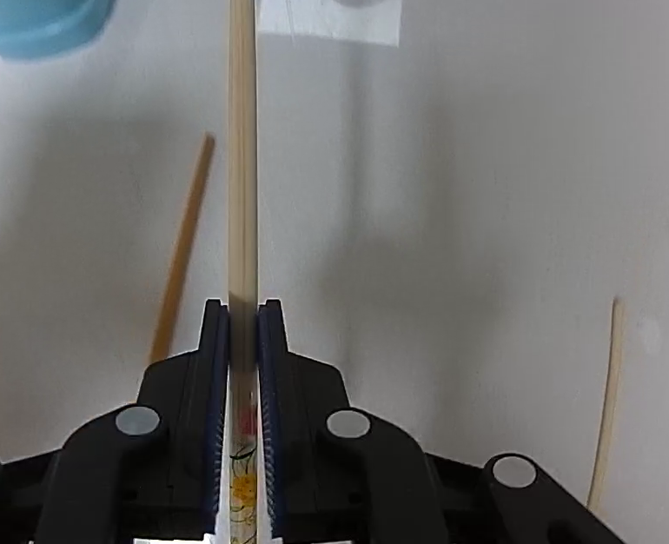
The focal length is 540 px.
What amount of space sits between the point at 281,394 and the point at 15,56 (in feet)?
0.876

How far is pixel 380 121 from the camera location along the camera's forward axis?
23.9 centimetres

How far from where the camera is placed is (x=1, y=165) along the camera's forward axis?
234 mm

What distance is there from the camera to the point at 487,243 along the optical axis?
228mm

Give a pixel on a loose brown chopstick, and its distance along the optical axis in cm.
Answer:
(182, 238), 22.7 cm

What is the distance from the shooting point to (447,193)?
0.232 meters

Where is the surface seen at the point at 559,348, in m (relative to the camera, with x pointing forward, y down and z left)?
(0.219, 0.035, -0.099)

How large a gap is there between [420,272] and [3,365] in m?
0.193

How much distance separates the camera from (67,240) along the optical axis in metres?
0.226

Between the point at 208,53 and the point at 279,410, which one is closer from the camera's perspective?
the point at 279,410

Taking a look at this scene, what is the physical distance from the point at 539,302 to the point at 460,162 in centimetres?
7.2

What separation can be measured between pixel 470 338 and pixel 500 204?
0.061m

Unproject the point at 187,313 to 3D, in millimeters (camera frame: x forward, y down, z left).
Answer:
(220, 18, 61)

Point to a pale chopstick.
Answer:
(241, 55)

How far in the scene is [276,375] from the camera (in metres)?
0.098

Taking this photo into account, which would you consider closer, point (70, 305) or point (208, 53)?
point (70, 305)

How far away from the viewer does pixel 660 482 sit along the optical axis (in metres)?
0.205

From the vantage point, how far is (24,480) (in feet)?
0.229
